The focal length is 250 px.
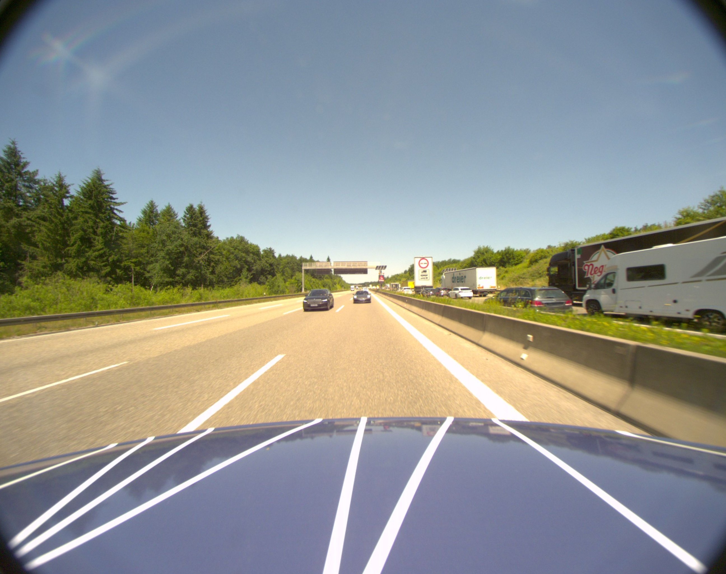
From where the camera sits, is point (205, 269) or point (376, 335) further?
point (205, 269)

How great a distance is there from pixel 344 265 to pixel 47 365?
6291cm

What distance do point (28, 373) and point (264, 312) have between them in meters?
14.6

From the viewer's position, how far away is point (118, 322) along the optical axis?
48.1 feet

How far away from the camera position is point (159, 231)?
5426cm

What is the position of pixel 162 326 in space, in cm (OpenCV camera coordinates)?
(-1061, 191, 1338)

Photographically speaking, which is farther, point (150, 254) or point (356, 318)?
point (150, 254)

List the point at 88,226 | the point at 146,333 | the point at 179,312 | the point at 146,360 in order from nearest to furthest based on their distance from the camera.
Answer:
the point at 146,360
the point at 146,333
the point at 179,312
the point at 88,226

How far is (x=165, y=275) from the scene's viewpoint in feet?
175

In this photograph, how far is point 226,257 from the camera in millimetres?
78507

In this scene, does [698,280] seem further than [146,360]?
Yes

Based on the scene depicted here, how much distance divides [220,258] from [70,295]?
66466 millimetres

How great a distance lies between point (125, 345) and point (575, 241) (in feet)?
159

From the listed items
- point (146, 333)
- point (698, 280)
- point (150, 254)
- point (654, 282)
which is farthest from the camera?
point (150, 254)

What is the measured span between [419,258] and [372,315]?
5.45 m

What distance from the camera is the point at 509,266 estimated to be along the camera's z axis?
2097 inches

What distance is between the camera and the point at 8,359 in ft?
23.3

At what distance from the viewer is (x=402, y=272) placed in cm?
1788

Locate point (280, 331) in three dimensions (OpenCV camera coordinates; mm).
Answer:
(-3472, 1730, 10591)

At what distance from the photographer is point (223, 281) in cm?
7436

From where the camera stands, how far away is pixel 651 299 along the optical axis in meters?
9.15

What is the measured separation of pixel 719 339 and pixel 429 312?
27.6 feet

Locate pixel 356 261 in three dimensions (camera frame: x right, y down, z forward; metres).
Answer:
(-2.07, -7.72, 69.76)
